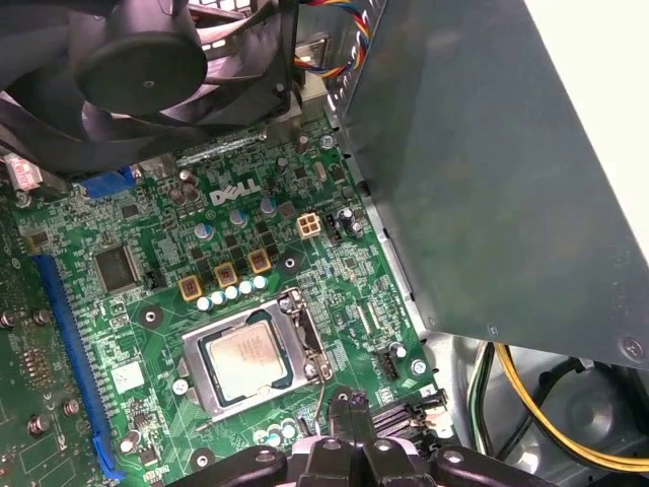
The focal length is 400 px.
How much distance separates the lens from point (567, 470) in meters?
0.225

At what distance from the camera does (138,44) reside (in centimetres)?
10.5

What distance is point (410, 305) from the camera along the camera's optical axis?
227mm

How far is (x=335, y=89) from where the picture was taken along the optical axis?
0.736ft

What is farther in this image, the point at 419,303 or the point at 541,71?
the point at 419,303

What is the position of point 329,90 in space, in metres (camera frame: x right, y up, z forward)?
(0.002, 0.092, 0.235)

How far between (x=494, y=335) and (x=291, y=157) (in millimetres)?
137

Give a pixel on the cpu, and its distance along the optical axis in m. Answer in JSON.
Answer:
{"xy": [245, 357], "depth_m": 0.200}

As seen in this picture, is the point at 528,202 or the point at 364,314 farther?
the point at 364,314

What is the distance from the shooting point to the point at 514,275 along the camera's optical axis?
127 mm

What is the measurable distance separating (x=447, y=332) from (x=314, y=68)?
5.54 inches

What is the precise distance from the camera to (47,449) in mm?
148

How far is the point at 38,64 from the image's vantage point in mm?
106

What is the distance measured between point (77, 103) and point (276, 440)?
0.551 ft

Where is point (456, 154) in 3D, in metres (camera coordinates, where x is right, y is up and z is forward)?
(0.044, 0.031, 0.134)

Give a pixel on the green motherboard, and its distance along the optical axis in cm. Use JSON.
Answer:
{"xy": [133, 336], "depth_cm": 20.0}

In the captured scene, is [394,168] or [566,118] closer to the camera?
[566,118]

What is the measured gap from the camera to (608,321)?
96mm

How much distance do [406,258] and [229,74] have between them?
0.125 meters
